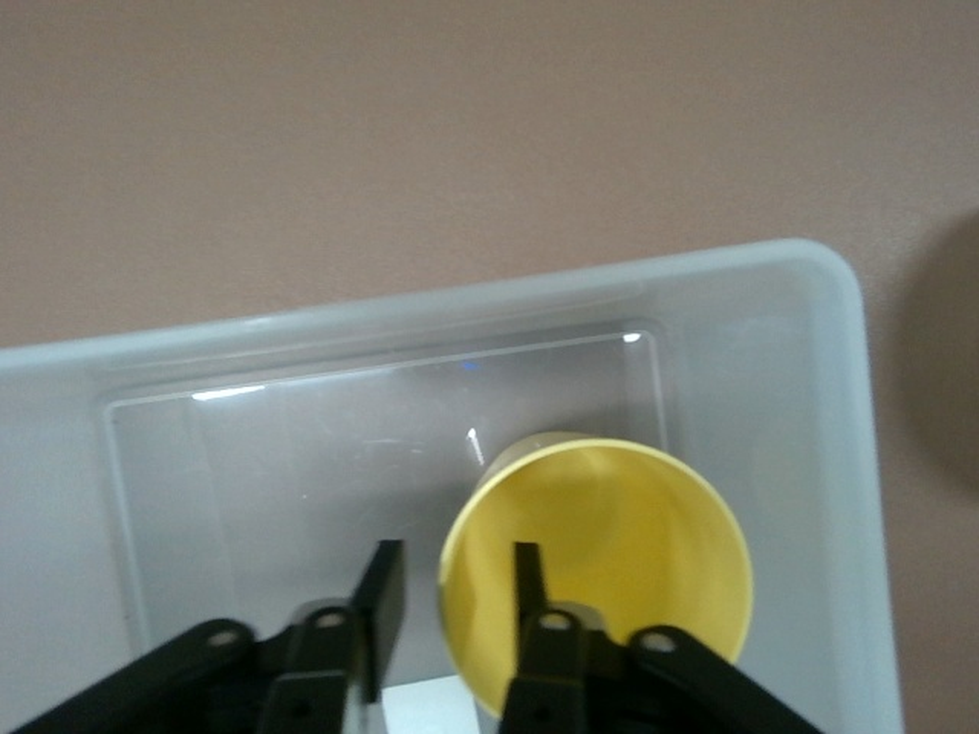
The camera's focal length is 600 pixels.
**Question:** fingertips—the cup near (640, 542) distance?
**Answer:** 74 mm

